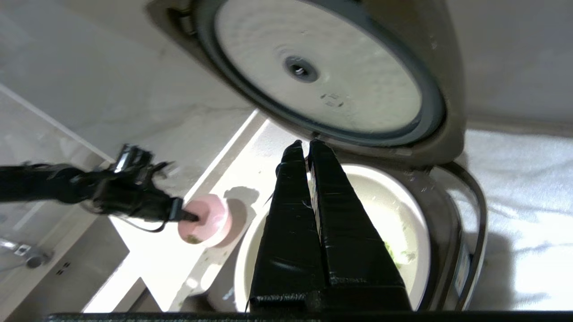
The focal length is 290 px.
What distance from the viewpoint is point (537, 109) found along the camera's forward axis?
16.10 inches

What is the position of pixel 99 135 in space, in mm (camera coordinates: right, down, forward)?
(-416, -61, 636)

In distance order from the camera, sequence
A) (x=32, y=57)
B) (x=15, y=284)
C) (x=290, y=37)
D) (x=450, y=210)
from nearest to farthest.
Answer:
(x=290, y=37) → (x=450, y=210) → (x=32, y=57) → (x=15, y=284)

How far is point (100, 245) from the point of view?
1122 millimetres

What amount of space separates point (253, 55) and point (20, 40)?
0.51 meters

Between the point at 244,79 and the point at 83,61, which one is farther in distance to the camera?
the point at 83,61

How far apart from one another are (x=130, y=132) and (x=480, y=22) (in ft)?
2.29

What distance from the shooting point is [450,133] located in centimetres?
23.4

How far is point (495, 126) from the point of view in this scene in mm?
464

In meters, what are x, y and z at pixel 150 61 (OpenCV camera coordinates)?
(-0.315, -0.236, 0.664)

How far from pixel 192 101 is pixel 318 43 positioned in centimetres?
59.5

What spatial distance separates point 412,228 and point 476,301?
0.15 meters

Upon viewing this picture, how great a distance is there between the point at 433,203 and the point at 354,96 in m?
0.14

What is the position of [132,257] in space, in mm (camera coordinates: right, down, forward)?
(-447, 275, 832)

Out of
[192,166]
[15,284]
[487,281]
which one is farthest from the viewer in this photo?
[15,284]

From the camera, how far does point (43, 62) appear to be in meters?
0.54

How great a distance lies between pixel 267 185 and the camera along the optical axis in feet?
2.33

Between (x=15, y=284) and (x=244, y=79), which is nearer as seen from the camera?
(x=244, y=79)

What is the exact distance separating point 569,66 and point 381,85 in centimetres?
28.0

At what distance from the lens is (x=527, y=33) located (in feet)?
1.09

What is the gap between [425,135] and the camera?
0.872ft

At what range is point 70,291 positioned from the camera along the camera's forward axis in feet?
3.52

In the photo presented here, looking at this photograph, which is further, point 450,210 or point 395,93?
point 450,210
